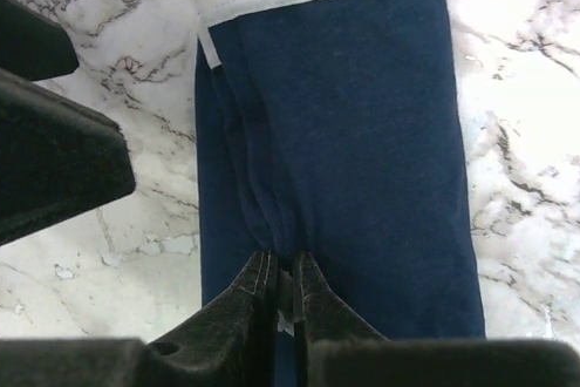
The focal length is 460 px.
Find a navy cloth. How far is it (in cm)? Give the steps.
Position in the image: (331, 156)
Edges: (200, 183), (463, 152)
Span in pixels = √((463 - 200)² + (183 - 152)²) = 265 px
True span ≈ 8.3 cm
Depth = focal length · true span / span in pixels = 460 · 8.3 / 265 = 14.4 cm
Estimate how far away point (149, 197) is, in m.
0.171
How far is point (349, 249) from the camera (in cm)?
13.6
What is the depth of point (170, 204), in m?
0.170
